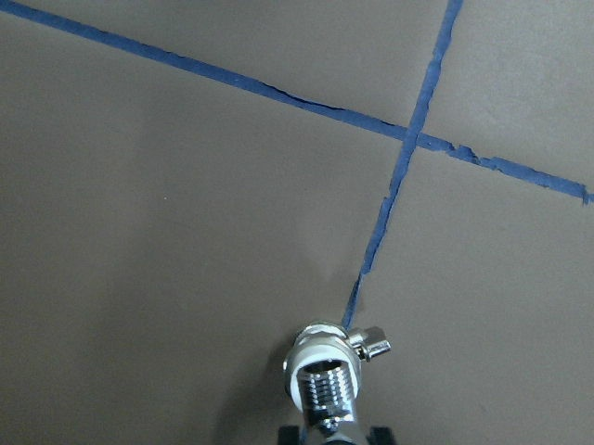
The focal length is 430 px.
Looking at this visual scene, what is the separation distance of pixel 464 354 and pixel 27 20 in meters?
0.41

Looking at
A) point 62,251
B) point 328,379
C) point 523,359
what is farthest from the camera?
point 62,251

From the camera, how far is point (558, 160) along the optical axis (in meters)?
0.30

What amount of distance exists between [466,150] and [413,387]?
0.17 metres

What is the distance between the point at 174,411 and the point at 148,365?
3.7 centimetres

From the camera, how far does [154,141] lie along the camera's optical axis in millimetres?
318

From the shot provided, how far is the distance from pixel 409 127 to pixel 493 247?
4.05 inches

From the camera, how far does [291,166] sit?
311mm

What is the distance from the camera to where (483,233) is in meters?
0.30

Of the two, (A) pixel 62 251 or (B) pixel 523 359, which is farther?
(A) pixel 62 251

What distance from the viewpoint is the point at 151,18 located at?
0.32 metres

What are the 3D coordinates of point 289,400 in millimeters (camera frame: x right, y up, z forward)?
(-6, -127, 303)

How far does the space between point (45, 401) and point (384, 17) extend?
37.5cm

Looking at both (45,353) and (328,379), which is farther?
(45,353)

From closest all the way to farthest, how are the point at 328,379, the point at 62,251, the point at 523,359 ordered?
1. the point at 328,379
2. the point at 523,359
3. the point at 62,251

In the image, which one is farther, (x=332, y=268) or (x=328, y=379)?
(x=332, y=268)

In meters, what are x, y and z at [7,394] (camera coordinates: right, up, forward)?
(-0.214, -0.128, 0.314)

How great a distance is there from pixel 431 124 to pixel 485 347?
0.528ft

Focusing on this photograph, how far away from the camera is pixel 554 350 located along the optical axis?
0.968 ft

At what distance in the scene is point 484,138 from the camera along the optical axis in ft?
1.00

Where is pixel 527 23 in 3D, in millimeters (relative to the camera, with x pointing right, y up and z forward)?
(165, 142, 307)

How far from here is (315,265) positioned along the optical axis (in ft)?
1.01

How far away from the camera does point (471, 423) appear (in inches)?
11.63
